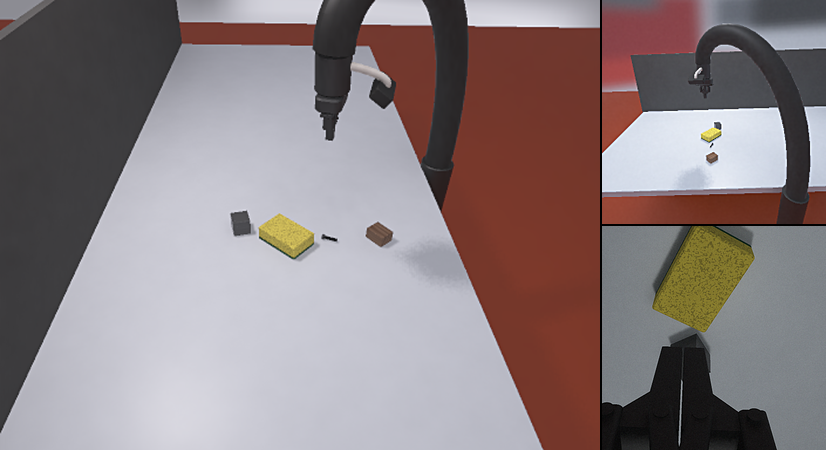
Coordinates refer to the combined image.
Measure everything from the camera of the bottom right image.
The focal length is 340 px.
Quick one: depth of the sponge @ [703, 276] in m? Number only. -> 0.366
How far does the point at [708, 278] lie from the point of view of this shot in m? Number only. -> 0.368
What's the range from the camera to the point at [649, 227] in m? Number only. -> 0.369
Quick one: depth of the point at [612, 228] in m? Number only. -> 0.368
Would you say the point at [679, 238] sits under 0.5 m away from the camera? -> Yes.
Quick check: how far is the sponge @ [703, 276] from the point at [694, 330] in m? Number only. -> 0.099
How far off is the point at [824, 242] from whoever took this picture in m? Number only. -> 0.385
